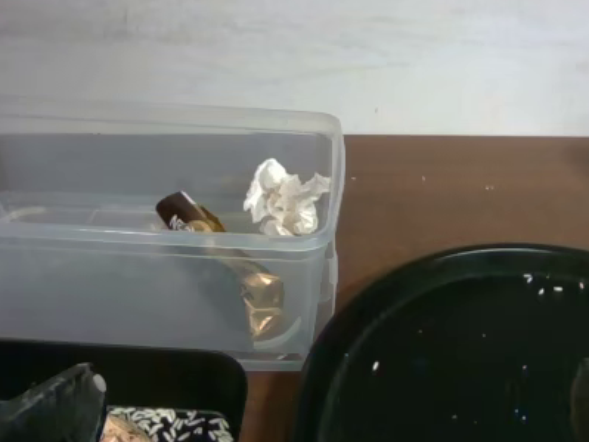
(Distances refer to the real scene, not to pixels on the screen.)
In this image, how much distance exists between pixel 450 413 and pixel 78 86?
1.781 feet

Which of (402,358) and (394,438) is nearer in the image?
(394,438)

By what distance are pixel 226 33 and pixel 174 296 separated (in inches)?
15.16

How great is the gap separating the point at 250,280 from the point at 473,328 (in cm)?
17.4

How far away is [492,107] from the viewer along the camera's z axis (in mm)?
610

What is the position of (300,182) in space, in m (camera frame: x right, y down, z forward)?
(0.006, -0.031, 0.392)

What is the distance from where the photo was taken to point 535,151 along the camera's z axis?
1.948 feet

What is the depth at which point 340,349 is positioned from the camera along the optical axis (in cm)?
31.1

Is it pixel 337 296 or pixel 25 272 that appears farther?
pixel 337 296

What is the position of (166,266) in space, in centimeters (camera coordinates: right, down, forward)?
(-6.7, 2.4, 26.3)

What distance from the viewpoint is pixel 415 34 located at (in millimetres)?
563

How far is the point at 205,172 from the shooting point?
0.44 meters

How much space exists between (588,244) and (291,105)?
37.3cm

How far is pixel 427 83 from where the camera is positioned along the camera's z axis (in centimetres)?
59.4

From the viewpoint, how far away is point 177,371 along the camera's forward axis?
271 mm

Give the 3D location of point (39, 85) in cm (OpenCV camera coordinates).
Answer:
(-29.8, -16.0, 59.1)

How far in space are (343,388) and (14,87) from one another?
1.746 feet

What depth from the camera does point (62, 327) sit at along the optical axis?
0.30m

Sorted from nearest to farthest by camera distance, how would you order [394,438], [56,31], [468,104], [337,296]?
[394,438]
[337,296]
[56,31]
[468,104]

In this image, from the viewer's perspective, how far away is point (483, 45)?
0.57 metres

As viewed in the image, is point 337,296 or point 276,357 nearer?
point 276,357

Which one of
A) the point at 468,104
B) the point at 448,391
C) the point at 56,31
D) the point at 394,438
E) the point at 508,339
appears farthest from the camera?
the point at 468,104

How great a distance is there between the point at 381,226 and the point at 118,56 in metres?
0.37
